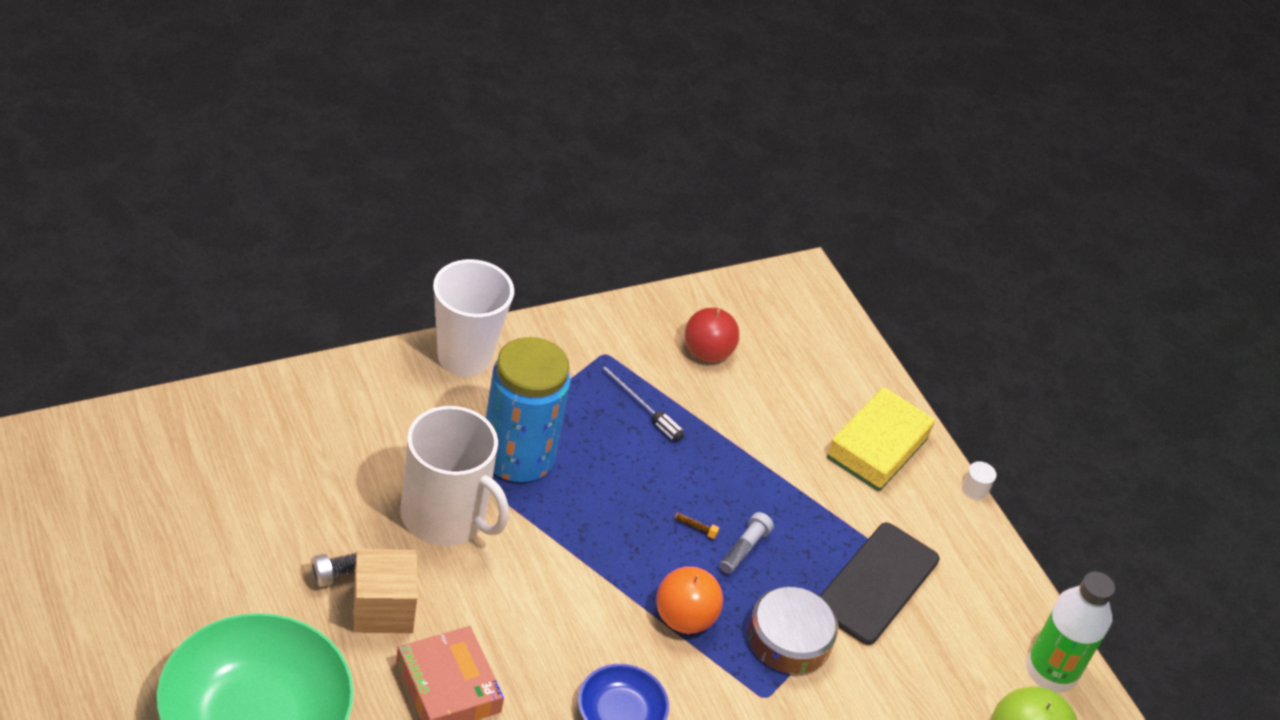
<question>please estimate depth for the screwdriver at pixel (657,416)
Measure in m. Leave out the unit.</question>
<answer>2.03</answer>
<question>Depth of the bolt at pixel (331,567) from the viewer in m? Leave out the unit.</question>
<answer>1.82</answer>
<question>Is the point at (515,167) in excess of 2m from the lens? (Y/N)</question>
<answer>Y.</answer>
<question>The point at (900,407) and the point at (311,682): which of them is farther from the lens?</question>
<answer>point at (900,407)</answer>
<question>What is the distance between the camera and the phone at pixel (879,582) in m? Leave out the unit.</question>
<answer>1.93</answer>
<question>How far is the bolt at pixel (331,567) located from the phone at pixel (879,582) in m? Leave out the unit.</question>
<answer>0.55</answer>
